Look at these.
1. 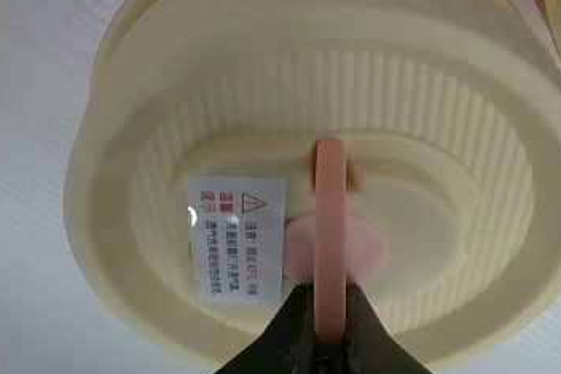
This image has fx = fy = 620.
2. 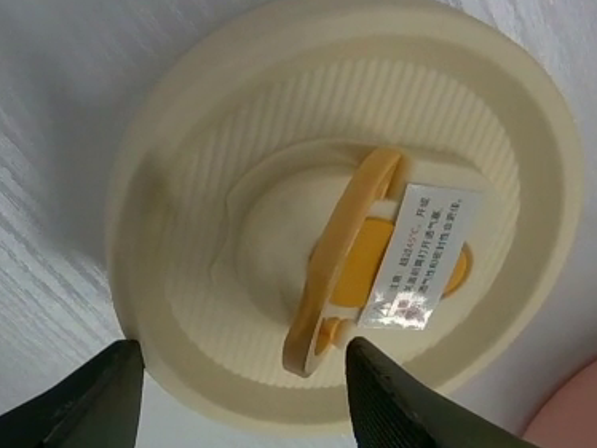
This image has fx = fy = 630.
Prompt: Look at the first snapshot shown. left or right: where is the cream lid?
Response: right

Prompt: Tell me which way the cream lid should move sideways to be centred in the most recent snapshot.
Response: right

